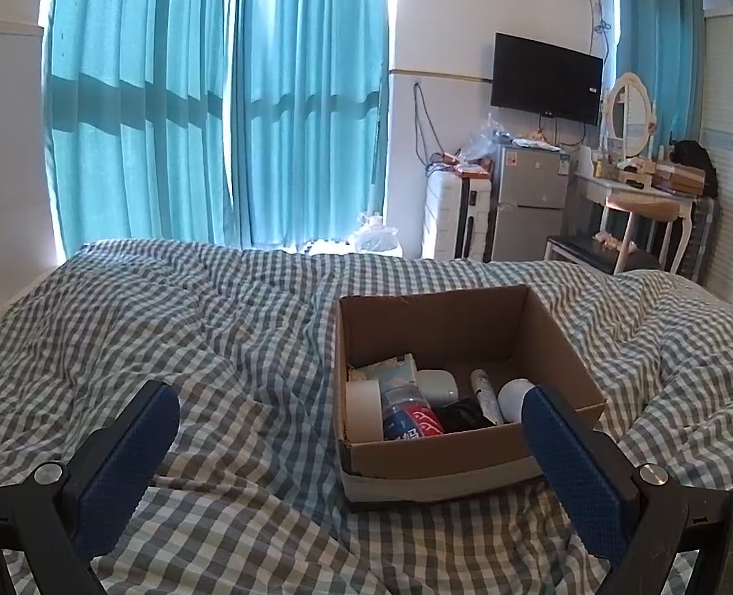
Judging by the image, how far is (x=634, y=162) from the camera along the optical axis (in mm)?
2104

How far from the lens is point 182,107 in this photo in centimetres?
152.0

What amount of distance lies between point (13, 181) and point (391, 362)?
796 mm

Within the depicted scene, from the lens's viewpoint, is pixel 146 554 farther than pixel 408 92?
No

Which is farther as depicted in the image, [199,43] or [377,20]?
[377,20]

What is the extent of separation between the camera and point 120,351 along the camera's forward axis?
38.6cm

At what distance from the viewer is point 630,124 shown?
6.948 ft

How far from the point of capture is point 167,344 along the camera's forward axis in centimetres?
41.4

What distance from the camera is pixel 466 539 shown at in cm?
30.9

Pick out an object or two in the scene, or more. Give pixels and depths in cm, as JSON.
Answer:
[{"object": "checked bedspread", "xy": [243, 534], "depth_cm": 23.1}, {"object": "open cardboard box", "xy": [461, 324], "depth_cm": 46.6}, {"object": "slim tube", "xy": [486, 394], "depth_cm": 39.8}, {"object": "wall TV", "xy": [546, 77], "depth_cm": 201.8}, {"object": "small fridge", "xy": [529, 202], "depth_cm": 202.3}, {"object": "white case", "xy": [439, 383], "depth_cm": 44.4}]

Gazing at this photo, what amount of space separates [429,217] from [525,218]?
0.526 meters

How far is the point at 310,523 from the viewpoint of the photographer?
11.39 inches

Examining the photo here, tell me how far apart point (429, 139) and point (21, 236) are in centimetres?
210.1

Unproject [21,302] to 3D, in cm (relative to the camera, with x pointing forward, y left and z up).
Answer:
(54.9, 60.0, -2.2)

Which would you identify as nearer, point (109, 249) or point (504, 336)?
point (504, 336)

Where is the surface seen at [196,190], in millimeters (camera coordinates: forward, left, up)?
(1754, 776, 480)

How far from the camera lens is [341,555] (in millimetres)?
276

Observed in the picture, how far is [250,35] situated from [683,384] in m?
2.515
